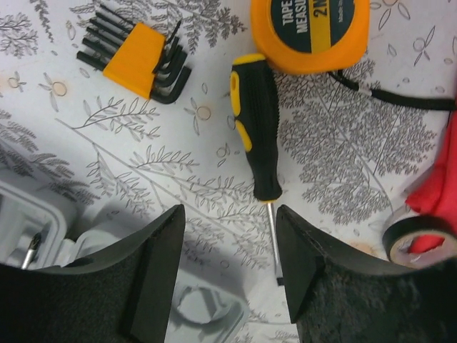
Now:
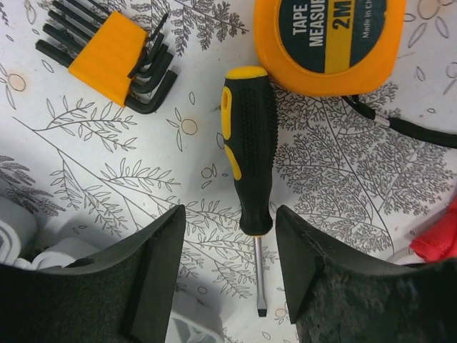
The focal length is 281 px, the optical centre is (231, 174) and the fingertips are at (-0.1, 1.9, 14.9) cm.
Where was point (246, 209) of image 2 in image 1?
[258, 177]
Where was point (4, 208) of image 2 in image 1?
[51, 196]
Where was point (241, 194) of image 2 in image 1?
[253, 164]
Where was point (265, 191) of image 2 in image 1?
[273, 160]
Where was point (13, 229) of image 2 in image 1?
[62, 213]
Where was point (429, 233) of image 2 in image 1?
[421, 189]
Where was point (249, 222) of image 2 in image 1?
[262, 189]
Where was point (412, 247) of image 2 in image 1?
[408, 203]
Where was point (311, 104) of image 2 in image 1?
[304, 84]
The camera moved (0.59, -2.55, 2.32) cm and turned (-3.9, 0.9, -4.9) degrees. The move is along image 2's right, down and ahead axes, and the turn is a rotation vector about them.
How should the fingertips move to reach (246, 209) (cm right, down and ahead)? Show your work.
Same point in image 1: (258, 177)
Lens distortion: small
With the camera's turn undone = (258, 177) rotated by (3.9, -0.9, 4.9) degrees = (254, 160)
Parallax in y = 160 - 209 = -49 px
Pixels from centre = 160 - 174 = -14 px
Depth = (focal length * move down - pixels from centre * move ahead) / parallax = (281 * (-2.55) - (-14) * 2.32) / (-49) = (-716.55 - (-32.48)) / (-49) = -684.07 / (-49) = 14.0 cm
Right of the camera = (x - centre x) * depth / focal length = (246 - 231) * 14.0 / 281 = 0.7 cm
Down from the camera = (y - centre y) * depth / focal length = (209 - 174) * 14.0 / 281 = 1.7 cm
From the fingertips = (right, down, depth) - fingertips = (0.7, 1.7, 14.0) - (-0.1, 1.9, 14.9) = (0.8, -0.2, -0.9) cm
Would the fingertips close on that exact spot? yes
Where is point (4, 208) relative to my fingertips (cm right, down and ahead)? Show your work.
Same point in image 1: (51, 196)
Lens distortion: small
With the camera's turn undone = (51, 196) rotated by (3.9, -0.9, 4.9) degrees = (45, 161)
Parallax in y = 161 - 208 = -47 px
Pixels from centre = 161 - 174 = -13 px
Depth = (focal length * move down - pixels from centre * move ahead) / parallax = (281 * (-2.55) - (-13) * 2.32) / (-47) = (-716.55 - (-30.16)) / (-47) = -686.39 / (-47) = 14.6 cm
Right of the camera ≈ -12.0 cm
Down from the camera ≈ 1.8 cm
From the fingertips = (right, down, depth) - fingertips = (-12.0, 1.8, 14.6) - (-0.1, 1.9, 14.9) = (-11.9, -0.1, -0.3) cm
Would the fingertips close on that exact spot? no
